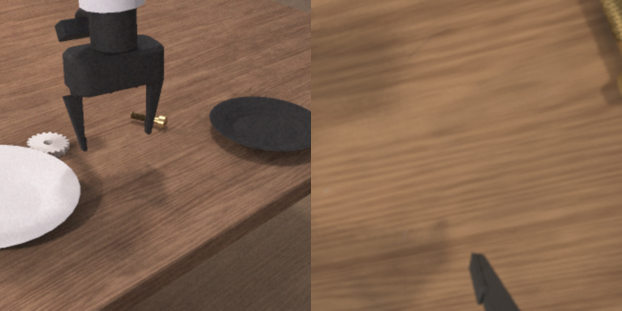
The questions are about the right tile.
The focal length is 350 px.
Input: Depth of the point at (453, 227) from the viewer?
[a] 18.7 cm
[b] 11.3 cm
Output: [a] 18.7 cm
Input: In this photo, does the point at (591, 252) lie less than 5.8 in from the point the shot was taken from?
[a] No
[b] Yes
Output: [a] No
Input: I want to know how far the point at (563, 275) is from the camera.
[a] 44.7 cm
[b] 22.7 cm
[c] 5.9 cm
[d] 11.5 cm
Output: [b] 22.7 cm
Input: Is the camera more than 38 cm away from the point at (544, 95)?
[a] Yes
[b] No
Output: [b] No
